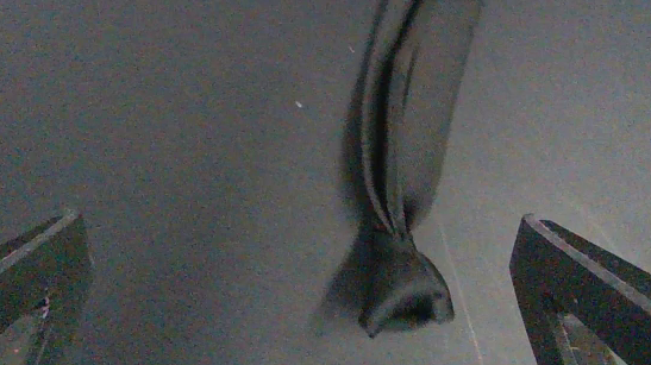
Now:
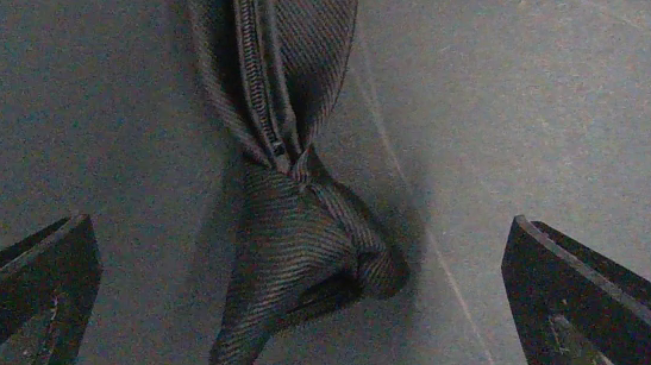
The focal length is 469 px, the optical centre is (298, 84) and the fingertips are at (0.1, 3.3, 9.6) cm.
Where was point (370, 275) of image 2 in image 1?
[437, 307]
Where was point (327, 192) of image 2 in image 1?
[421, 257]
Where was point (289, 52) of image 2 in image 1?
[405, 184]
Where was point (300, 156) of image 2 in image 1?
[407, 237]
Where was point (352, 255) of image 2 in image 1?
[432, 292]
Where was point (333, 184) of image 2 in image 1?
[423, 256]
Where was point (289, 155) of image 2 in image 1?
[401, 235]
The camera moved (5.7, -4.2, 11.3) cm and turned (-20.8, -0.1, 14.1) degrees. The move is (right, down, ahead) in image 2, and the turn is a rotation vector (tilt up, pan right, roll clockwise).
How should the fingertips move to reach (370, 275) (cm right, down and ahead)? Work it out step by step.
Same point in image 1: (437, 307)
Lens distortion: small
Corrected for the turn = (437, 307) rotated by (20.8, 0.1, -14.1) degrees = (453, 88)
Shift in y = 88 - 275 = -187 px
Pixels from centre = 88 - 84 = 4 px
Depth = (focal length * move down - pixels from centre * move ahead) / shift = (469 * (-4.2) - 4 * 11.3) / (-187) = (-1969.8 - 45.2) / (-187) = -2015 / (-187) = 10.8 cm
Right of the camera = (x - centre x) * depth / focal length = (370 - 298) * 10.8 / 469 = 1.7 cm
Down from the camera = (y - centre y) * depth / focal length = (275 - 84) * 10.8 / 469 = 4.4 cm
From the fingertips = (right, down, depth) - fingertips = (1.7, 4.4, 10.8) - (0.1, 3.3, 9.6) = (1.6, 1.1, 1.2) cm
If I closed now, would that point be between the fingertips? maybe
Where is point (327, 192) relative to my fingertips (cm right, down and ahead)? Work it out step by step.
Same point in image 1: (421, 257)
Lens distortion: small
Corrected for the turn = (421, 257) rotated by (20.8, 0.1, -14.1) degrees = (432, 48)
Shift in y = 48 - 192 = -144 px
Pixels from centre = 48 - 84 = -36 px
Depth = (focal length * move down - pixels from centre * move ahead) / shift = (469 * (-4.2) - (-36) * 11.3) / (-144) = (-1969.8 - (-406.8)) / (-144) = -1563 / (-144) = 10.9 cm
Right of the camera = (x - centre x) * depth / focal length = (327 - 298) * 10.9 / 469 = 0.7 cm
Down from the camera = (y - centre y) * depth / focal length = (192 - 84) * 10.9 / 469 = 2.5 cm
From the fingertips = (right, down, depth) - fingertips = (0.7, 2.5, 10.9) - (0.1, 3.3, 9.6) = (0.6, -0.8, 1.3) cm
If I closed now, would that point be between the fingertips? maybe
